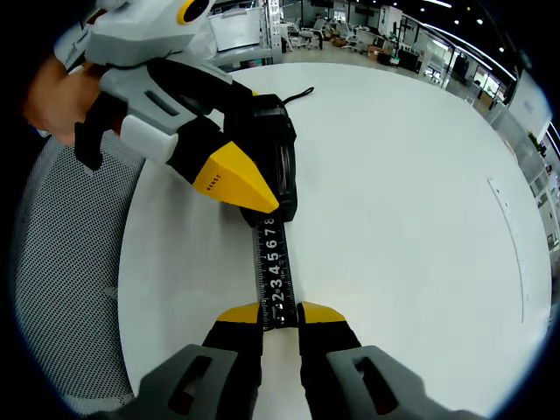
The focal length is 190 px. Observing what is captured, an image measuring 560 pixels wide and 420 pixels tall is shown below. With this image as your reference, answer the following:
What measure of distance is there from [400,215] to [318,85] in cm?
28.6

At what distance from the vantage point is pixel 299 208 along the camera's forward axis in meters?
0.163

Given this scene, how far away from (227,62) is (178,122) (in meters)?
0.928

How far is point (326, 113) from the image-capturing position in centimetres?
23.3

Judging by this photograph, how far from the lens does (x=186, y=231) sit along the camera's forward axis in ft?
0.519

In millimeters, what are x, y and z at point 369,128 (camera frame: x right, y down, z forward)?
(121, -123, 217)

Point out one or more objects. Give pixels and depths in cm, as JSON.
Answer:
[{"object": "blade", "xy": [273, 263], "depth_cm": 12.5}]

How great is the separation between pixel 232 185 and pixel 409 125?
0.304 m

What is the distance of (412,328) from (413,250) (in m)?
0.071

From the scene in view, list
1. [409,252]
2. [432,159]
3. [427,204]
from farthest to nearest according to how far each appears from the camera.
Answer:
[432,159] → [427,204] → [409,252]

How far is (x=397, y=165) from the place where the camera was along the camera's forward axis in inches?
7.25

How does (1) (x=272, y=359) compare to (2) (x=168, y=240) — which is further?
(2) (x=168, y=240)

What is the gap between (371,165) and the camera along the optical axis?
184 mm

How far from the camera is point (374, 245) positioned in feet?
0.470

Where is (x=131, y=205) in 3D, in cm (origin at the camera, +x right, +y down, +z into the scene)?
(-19.3, -1.5, 17.9)

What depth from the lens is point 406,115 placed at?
0.242m

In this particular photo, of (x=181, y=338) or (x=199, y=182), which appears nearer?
(x=199, y=182)

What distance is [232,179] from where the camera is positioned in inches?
3.60
